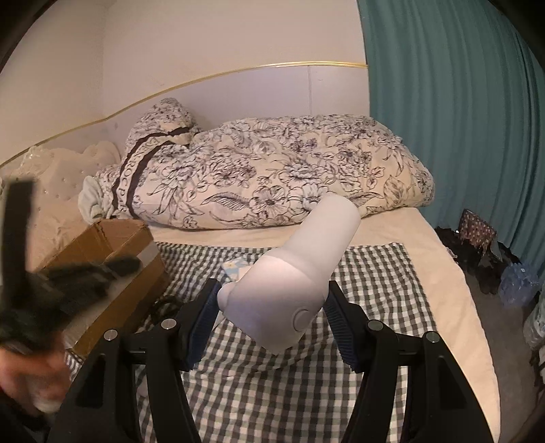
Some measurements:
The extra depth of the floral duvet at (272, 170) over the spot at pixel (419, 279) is 24.8 cm.
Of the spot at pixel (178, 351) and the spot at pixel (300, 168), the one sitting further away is the spot at pixel (300, 168).
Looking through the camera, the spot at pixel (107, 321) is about 23.9 cm away.
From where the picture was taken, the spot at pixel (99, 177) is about 64.5 cm away.
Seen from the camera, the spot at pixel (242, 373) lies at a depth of 24.5 cm.
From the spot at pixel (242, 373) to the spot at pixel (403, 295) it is 29.0 cm.
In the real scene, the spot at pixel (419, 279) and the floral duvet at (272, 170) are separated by 46.2 cm, point to point.
